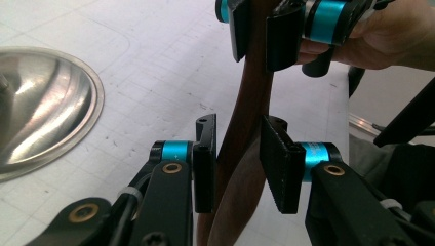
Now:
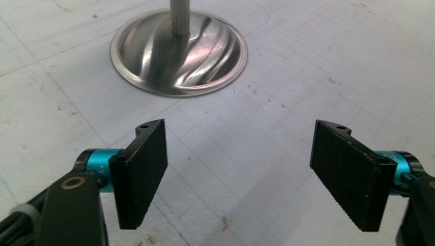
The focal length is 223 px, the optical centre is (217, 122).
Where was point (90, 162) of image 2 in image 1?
on the gripper
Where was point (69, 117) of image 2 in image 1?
out of view
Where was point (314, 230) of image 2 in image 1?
out of view
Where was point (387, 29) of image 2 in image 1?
hidden
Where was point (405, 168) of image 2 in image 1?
on the gripper
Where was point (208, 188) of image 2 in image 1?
out of view
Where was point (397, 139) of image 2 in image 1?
hidden
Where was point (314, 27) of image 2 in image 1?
[181, 48]
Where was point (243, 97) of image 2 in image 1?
[100, 155]
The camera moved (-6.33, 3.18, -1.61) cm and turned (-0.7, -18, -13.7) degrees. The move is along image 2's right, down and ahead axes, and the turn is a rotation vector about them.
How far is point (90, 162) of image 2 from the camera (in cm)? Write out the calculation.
In image 1: it moves with the camera, so can't triangulate
Estimated depth ≈ 7.4 cm
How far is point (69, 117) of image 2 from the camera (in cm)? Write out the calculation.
In image 1: out of view, so can't triangulate
Estimated depth ≈ 18.5 cm
